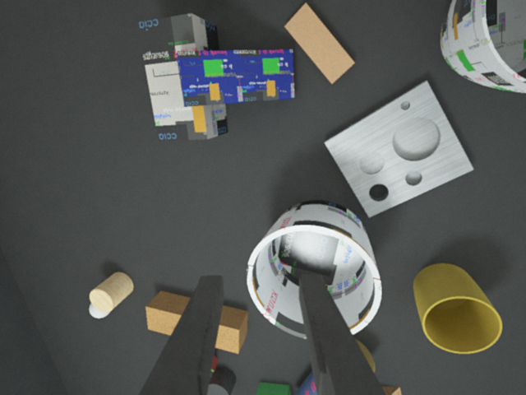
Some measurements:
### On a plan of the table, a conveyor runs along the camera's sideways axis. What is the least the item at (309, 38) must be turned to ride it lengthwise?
47°.

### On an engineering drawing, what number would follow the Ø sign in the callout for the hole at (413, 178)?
15 mm.

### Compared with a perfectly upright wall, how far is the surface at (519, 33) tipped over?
90°.

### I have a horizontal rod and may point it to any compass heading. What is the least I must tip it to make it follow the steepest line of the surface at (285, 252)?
0°.

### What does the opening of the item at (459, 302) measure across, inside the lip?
59 mm.

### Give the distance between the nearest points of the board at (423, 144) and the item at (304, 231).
11 mm.

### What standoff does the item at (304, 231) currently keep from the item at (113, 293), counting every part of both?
232 mm.

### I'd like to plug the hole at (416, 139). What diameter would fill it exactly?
41 mm.

